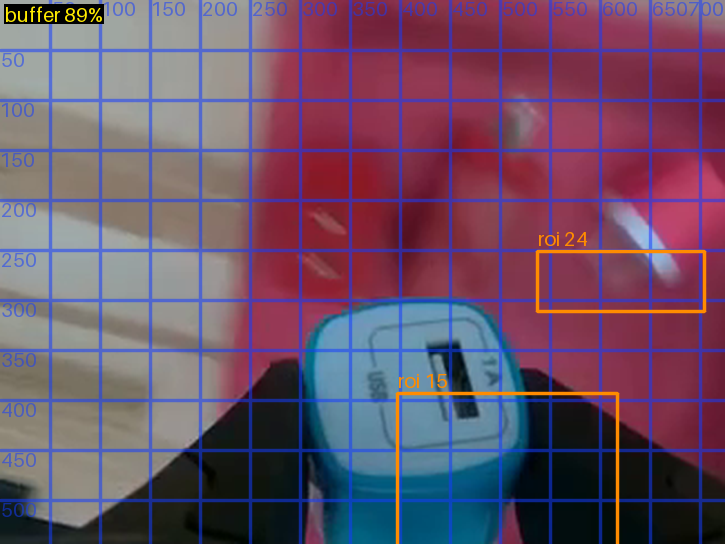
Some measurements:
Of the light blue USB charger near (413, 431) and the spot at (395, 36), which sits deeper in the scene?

Between the light blue USB charger near (413, 431) and the spot at (395, 36), the greater distance from the camera belongs to the spot at (395, 36).

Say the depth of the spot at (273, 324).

The distance from the camera to the spot at (273, 324) is 295 mm.

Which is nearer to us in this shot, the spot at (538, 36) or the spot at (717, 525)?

Between the spot at (538, 36) and the spot at (717, 525), the one more in the foreground is the spot at (717, 525).

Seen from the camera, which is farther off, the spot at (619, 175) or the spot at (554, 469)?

Of the spot at (619, 175) and the spot at (554, 469), the one with the larger depth is the spot at (619, 175).

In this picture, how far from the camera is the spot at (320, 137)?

The spot at (320, 137) sits 274 mm from the camera.

